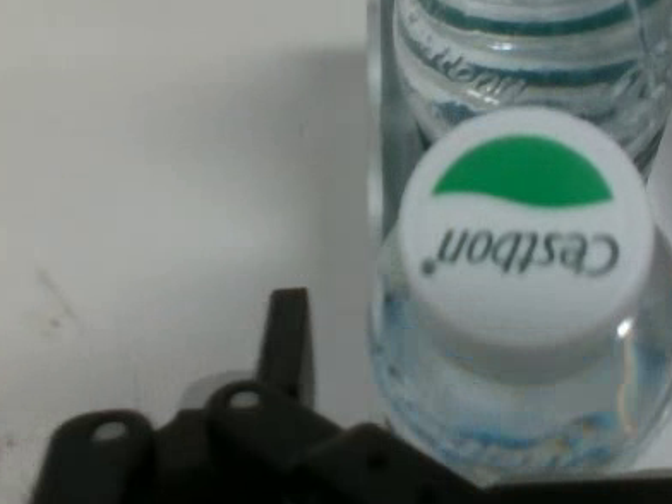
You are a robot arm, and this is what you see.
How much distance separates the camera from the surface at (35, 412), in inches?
That's 13.2 inches.
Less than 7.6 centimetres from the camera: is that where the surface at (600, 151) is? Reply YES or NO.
NO
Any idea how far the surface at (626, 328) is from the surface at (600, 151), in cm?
Best guess: 2.3 centimetres.
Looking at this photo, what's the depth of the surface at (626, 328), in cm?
Approximately 13.4 centimetres.
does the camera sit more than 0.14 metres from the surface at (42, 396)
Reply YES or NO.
YES
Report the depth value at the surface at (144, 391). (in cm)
Around 33.1 centimetres.
